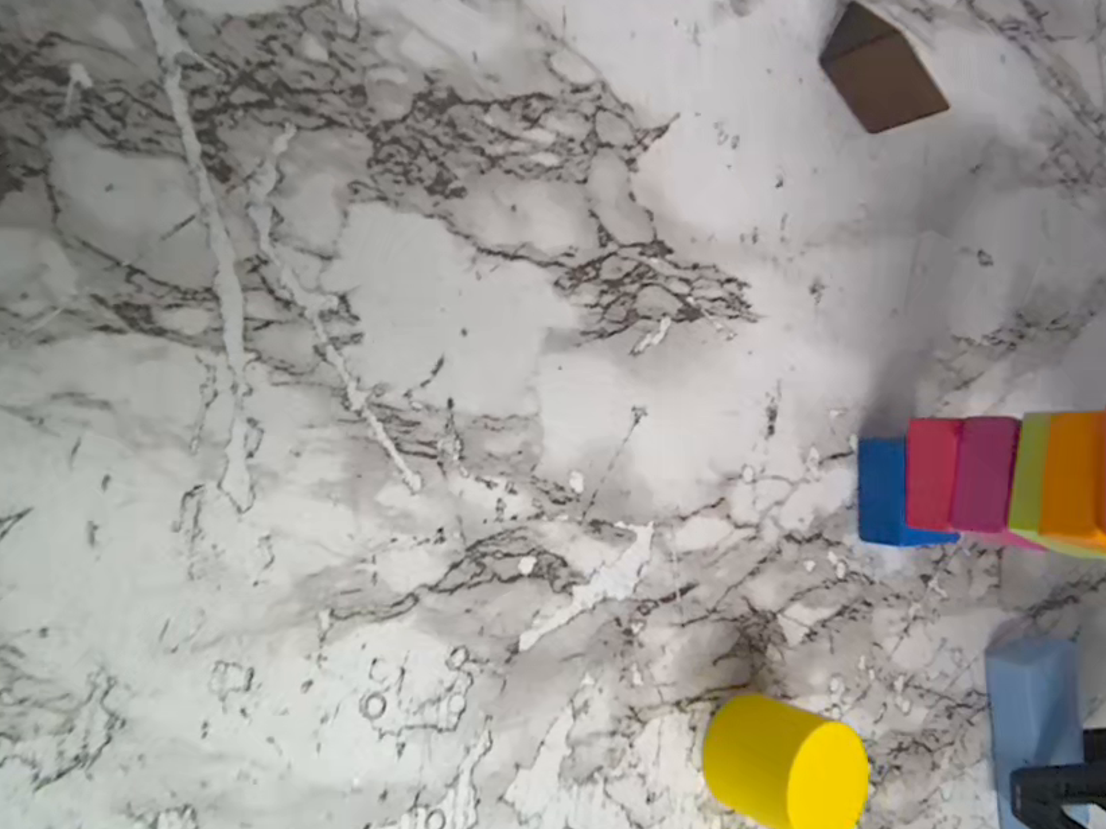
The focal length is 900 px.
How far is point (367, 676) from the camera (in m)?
0.200
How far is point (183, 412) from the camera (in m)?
0.182
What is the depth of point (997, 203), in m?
0.317
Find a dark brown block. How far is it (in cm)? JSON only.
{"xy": [872, 63], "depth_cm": 26.3}
